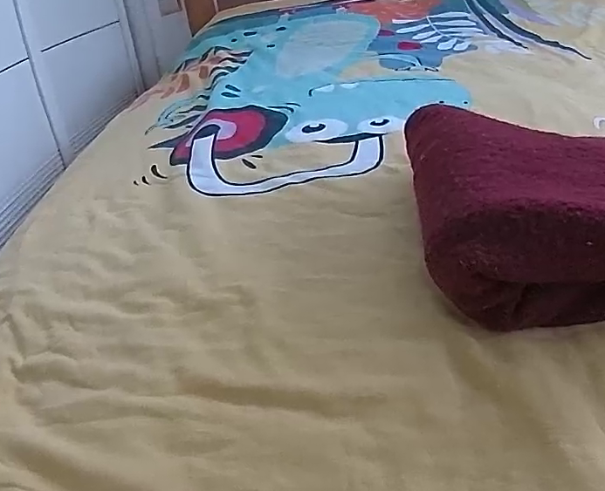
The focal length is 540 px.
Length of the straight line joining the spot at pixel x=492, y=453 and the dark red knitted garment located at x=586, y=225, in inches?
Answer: I get 5.8 inches.
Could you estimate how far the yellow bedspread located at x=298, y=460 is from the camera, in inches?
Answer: Roughly 10.8 inches from the viewpoint.
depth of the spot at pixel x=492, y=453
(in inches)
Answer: Close to 9.8 inches.
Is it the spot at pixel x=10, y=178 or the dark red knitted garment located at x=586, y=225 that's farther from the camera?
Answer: My answer is the spot at pixel x=10, y=178.
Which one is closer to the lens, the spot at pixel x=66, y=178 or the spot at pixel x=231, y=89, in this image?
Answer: The spot at pixel x=66, y=178 is nearer.
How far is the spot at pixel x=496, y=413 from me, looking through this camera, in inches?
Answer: It's roughly 10.7 inches from the lens.
